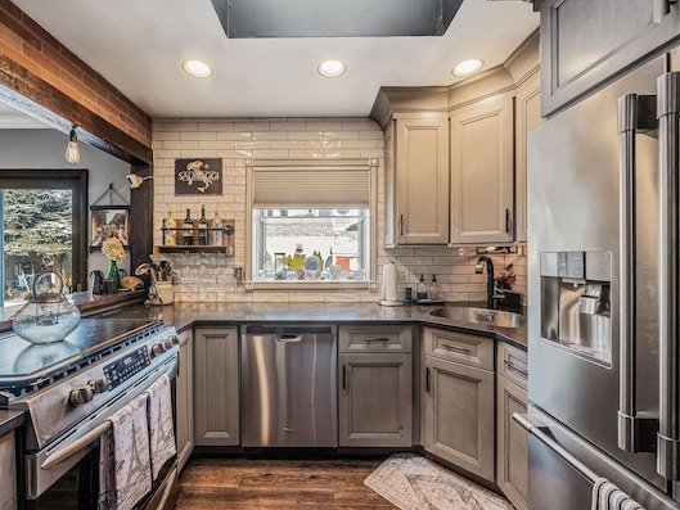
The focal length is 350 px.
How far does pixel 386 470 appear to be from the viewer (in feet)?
7.08

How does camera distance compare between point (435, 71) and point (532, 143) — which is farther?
point (435, 71)

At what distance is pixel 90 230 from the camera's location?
2.86m

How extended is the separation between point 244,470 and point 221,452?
0.22 metres

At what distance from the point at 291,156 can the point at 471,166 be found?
1382 millimetres

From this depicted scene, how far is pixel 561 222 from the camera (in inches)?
42.4

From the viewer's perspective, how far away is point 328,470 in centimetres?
217

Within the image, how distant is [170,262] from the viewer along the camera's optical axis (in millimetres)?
2828

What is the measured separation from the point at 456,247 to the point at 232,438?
2.02 m

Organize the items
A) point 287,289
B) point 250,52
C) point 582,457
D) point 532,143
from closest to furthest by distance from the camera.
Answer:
point 582,457 < point 532,143 < point 250,52 < point 287,289

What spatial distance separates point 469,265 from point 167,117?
2.72 metres

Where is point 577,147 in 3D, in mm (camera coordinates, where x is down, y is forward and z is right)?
(-299, 1013, 651)

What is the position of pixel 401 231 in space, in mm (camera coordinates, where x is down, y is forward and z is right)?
(-168, 2555, 431)

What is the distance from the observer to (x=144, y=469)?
131 centimetres

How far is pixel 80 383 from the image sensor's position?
1.06m

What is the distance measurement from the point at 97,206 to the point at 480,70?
308 centimetres

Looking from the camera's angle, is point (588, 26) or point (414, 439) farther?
point (414, 439)

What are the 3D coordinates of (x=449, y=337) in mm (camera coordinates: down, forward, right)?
(479, 2105, 627)

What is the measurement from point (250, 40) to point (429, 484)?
261cm

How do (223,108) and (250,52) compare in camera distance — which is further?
(223,108)

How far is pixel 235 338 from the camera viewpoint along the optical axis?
220 cm

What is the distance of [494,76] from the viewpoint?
7.40 feet

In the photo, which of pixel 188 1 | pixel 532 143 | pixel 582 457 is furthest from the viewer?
pixel 188 1
